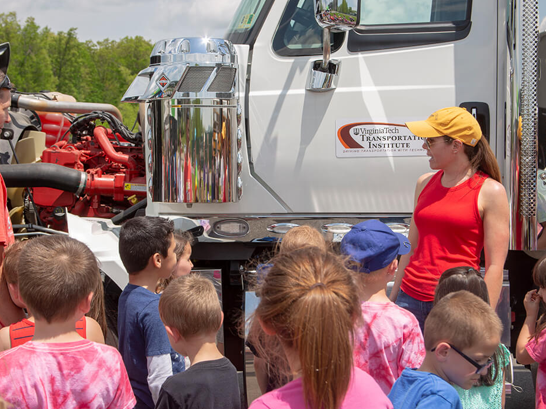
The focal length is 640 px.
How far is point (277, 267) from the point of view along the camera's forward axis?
1.60 meters

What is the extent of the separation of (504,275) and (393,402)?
6.23 ft

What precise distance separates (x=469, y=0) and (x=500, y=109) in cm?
66

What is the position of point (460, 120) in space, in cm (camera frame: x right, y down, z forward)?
(84, -37, 285)

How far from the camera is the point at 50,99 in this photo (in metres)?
5.71

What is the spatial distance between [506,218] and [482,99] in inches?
37.9

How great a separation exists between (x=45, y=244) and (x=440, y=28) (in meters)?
2.51

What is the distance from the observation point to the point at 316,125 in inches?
139

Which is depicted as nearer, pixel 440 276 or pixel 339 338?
pixel 339 338

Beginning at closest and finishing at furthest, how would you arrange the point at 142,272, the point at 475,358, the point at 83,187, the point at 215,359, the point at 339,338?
1. the point at 339,338
2. the point at 475,358
3. the point at 215,359
4. the point at 142,272
5. the point at 83,187

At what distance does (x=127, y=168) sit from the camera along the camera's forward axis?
4.53 meters

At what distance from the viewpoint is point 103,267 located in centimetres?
356

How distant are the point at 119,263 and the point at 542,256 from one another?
2.29 meters

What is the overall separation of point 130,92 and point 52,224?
1721mm

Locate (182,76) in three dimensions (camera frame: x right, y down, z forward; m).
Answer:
(-0.49, -0.69, 3.42)

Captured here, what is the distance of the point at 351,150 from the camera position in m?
3.53

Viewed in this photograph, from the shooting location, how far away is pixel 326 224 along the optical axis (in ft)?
11.7

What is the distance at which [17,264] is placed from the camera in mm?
1991

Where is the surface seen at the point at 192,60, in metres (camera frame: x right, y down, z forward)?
(-0.43, -0.77, 3.43)

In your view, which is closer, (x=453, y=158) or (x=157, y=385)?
(x=157, y=385)

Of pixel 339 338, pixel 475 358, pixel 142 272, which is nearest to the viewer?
pixel 339 338

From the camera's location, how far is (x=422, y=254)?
114 inches

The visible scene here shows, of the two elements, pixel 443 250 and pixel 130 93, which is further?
pixel 130 93
